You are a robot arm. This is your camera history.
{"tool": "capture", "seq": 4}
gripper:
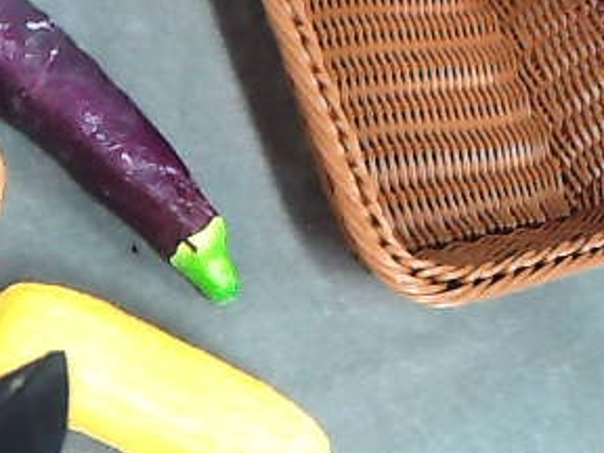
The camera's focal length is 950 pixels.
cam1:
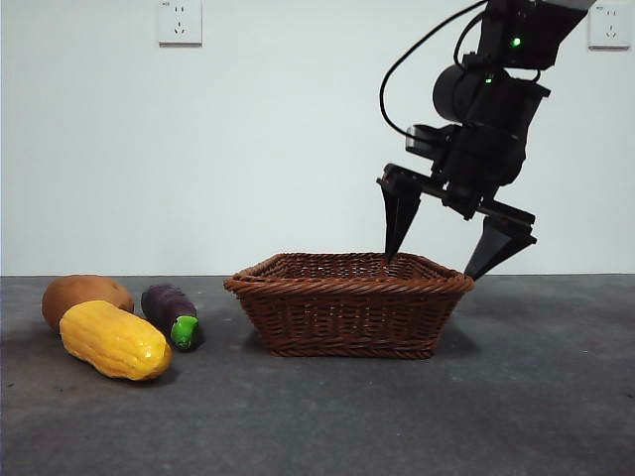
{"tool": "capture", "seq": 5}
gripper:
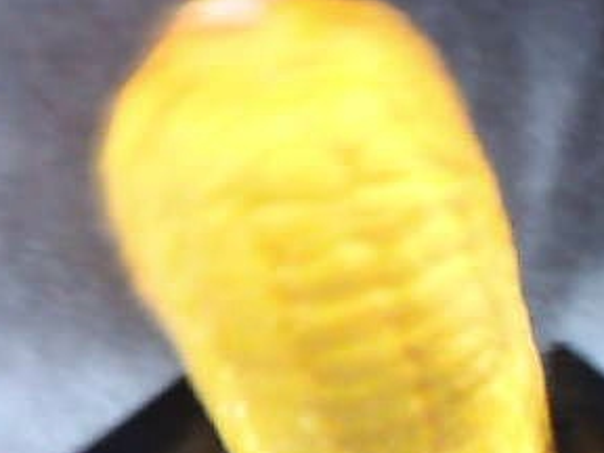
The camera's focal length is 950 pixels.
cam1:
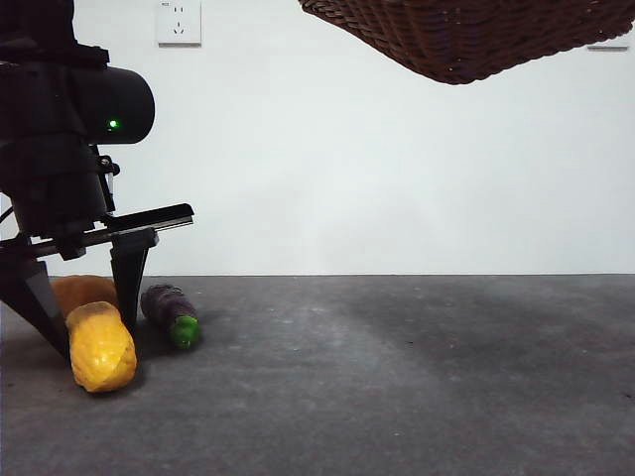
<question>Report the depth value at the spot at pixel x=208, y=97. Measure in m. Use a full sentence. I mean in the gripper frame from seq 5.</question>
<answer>The distance between the lens and the spot at pixel x=208, y=97 is 0.100 m.</answer>
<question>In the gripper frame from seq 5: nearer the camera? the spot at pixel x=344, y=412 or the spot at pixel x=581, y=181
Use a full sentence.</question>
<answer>When the spot at pixel x=344, y=412 and the spot at pixel x=581, y=181 are compared by distance to the camera, the closer is the spot at pixel x=344, y=412.</answer>
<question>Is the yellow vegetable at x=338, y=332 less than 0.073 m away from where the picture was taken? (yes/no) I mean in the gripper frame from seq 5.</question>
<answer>No.</answer>
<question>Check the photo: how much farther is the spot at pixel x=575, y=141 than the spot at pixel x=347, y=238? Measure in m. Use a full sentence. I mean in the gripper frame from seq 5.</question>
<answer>The spot at pixel x=575, y=141 is more remote from the camera than the spot at pixel x=347, y=238 by 0.041 m.</answer>
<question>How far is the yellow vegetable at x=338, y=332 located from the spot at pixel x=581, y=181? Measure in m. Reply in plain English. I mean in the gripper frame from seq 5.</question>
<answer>Straight-line distance, the yellow vegetable at x=338, y=332 to the spot at pixel x=581, y=181: 0.058 m.</answer>
